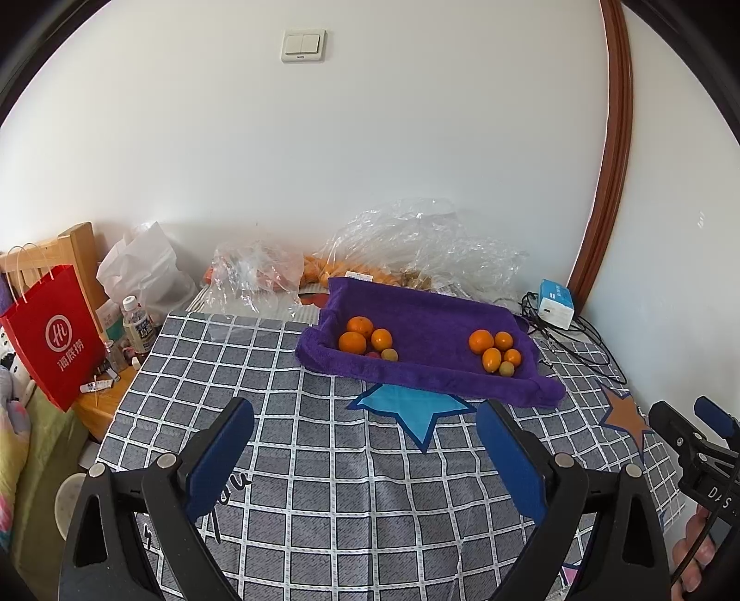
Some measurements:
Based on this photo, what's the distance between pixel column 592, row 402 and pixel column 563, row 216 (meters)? Close to 0.489 m.
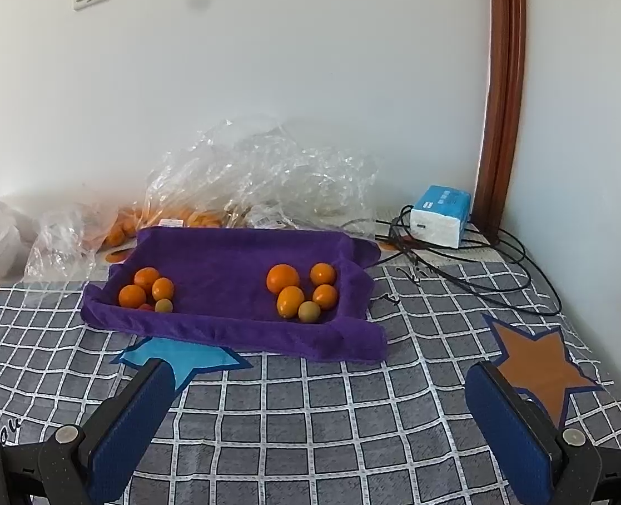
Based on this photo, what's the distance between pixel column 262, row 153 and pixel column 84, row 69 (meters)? Close to 0.427 m.
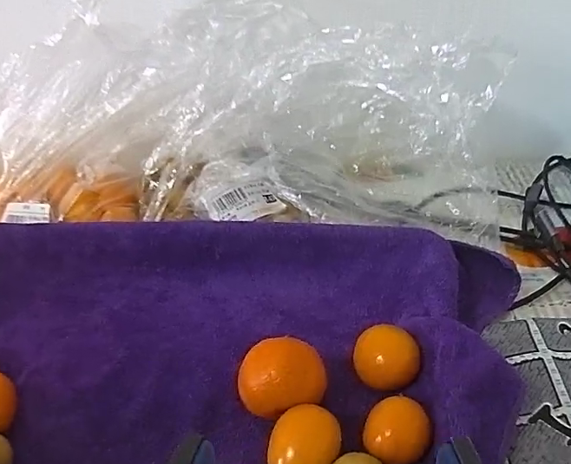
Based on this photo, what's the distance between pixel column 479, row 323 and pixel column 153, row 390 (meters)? Close to 0.191 m.
